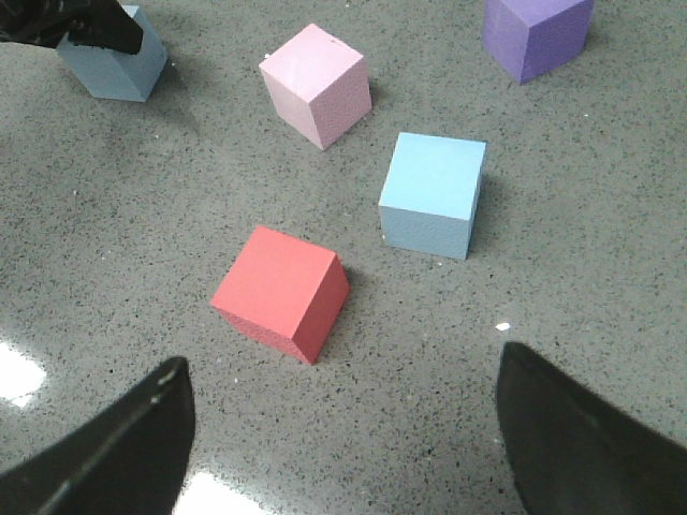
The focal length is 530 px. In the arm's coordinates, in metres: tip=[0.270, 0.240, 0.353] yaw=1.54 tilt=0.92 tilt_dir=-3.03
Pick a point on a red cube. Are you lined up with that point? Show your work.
Red cube: at (282, 294)
Spot straight below the gripper: (424, 501)
Gap right in the image ~ -0.072 m
Gap up in the image ~ 0.110 m
Image right, in the arm's axes = (cos(yaw), sin(yaw)) = (cos(1.54), sin(1.54)) = (0.031, 1.000)
Image up, in the arm's axes = (-sin(yaw), cos(yaw)) = (-1.000, 0.031)
Move = gap right * image right + gap up * image up = -0.072 * (0.031, 1.000) + 0.110 * (-1.000, 0.031) = (-0.112, -0.069) m
Goal = tip + move = (0.270, 0.240) + (-0.112, -0.069) = (0.158, 0.171) m
Length of the move = sqrt((-0.112)**2 + (-0.069)**2) = 0.132 m
Lined up (within 0.02 m)? 0.132 >= 0.02, so no
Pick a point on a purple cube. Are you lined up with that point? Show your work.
Purple cube: at (532, 37)
Spot straight below the gripper: (424, 501)
Gap right in the image ~ 0.114 m
Gap up in the image ~ 0.310 m
Image right, in the arm's axes = (cos(yaw), sin(yaw)) = (cos(1.54), sin(1.54)) = (0.031, 1.000)
Image up, in the arm's axes = (-sin(yaw), cos(yaw)) = (-1.000, 0.031)
Move = gap right * image right + gap up * image up = 0.114 * (0.031, 1.000) + 0.310 * (-1.000, 0.031) = (-0.306, 0.124) m
Goal = tip + move = (0.270, 0.240) + (-0.306, 0.124) = (-0.036, 0.364) m
Length of the move = sqrt((-0.306)**2 + 0.124**2) = 0.330 m
Lined up (within 0.02 m)? 0.330 >= 0.02, so no
